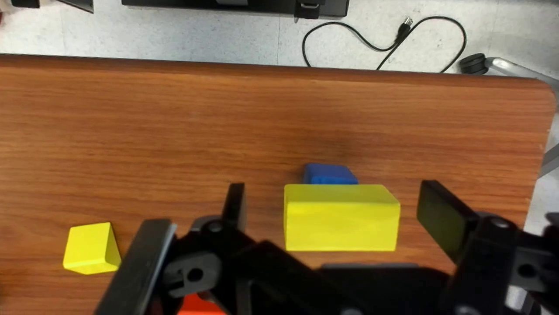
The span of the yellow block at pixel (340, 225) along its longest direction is 56mm.
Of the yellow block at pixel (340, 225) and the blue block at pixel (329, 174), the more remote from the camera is the blue block.
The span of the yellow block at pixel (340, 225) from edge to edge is 34mm.
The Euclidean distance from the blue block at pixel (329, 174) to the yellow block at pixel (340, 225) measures 53mm.
